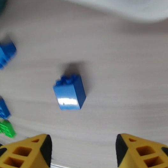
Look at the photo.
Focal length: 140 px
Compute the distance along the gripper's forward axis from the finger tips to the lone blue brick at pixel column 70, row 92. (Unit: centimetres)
8.4
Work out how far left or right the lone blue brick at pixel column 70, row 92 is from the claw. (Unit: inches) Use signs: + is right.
-0.9
